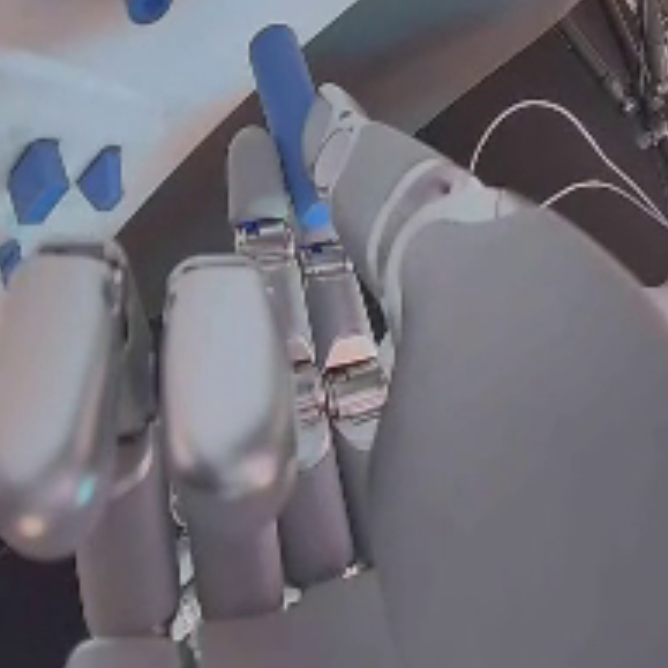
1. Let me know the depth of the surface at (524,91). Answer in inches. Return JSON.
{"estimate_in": 22.7}
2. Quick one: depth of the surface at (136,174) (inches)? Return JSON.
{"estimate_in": 9.6}
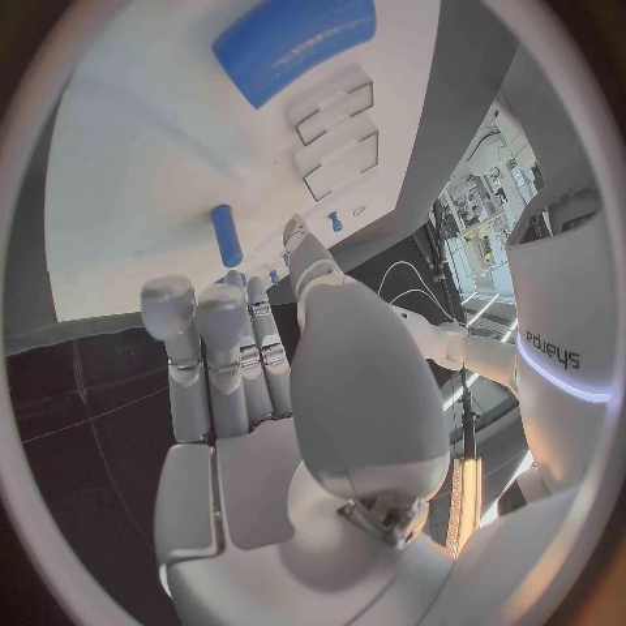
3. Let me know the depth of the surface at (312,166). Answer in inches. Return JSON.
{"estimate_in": 4.8}
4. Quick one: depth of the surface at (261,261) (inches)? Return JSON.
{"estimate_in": 10.6}
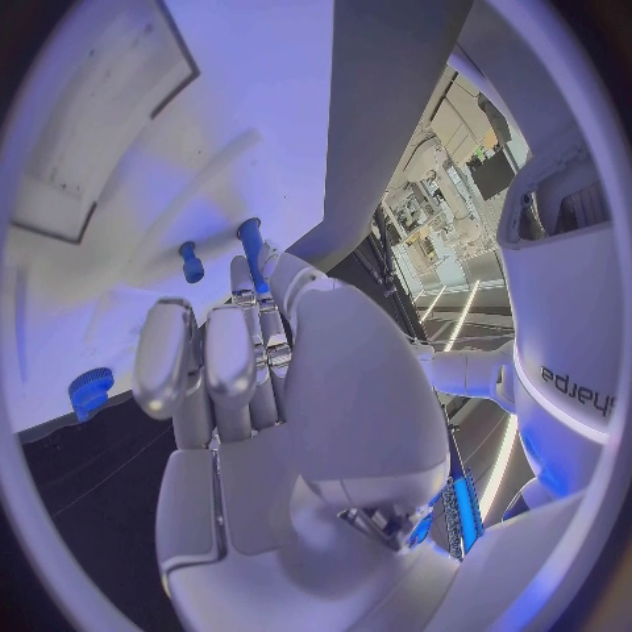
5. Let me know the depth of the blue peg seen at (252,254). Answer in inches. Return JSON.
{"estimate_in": 5.2}
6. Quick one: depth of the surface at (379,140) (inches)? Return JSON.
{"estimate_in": 5.9}
